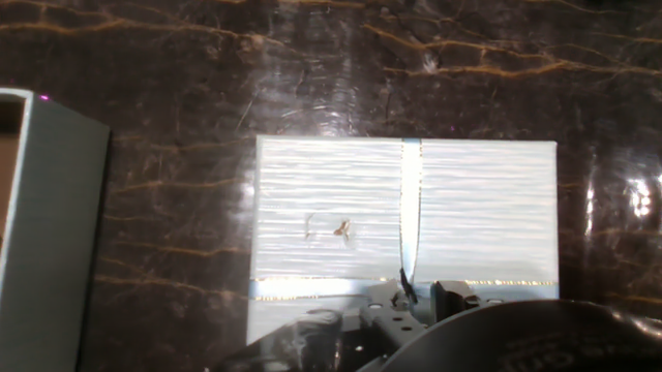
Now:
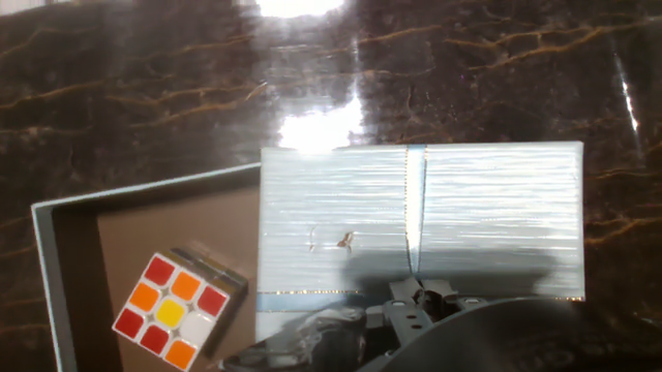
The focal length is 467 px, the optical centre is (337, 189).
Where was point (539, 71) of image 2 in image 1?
[471, 95]
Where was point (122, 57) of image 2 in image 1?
out of view
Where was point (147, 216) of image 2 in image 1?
out of view
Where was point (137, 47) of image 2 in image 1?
out of view
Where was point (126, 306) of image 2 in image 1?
out of view
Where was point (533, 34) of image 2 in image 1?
[476, 47]
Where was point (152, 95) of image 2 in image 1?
out of view
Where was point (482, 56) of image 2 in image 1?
[404, 57]
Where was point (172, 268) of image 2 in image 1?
out of view
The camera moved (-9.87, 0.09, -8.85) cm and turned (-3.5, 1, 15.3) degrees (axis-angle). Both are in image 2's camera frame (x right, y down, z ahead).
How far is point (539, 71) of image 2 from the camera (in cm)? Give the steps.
In image 1: (471, 95)
Lens distortion: small
Corrected for the turn = (471, 95) rotated by (3.5, -1, -15.3) degrees = (431, 34)
Shift in x = 431 - 539 = -108 px
Pixels from centre = 431 - 337 = 94 px
Depth = (focal length · move right - pixels from centre · move ahead) / shift = (467 · (-9.87) - 94 · (-8.85)) / (-108) = (-4609.29 - (-831.9)) / (-108) = -3777.39 / (-108) = 35.0 cm
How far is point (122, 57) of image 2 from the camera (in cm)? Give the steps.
In image 1: out of view, so can't triangulate
Estimated depth ≈ 35.5 cm
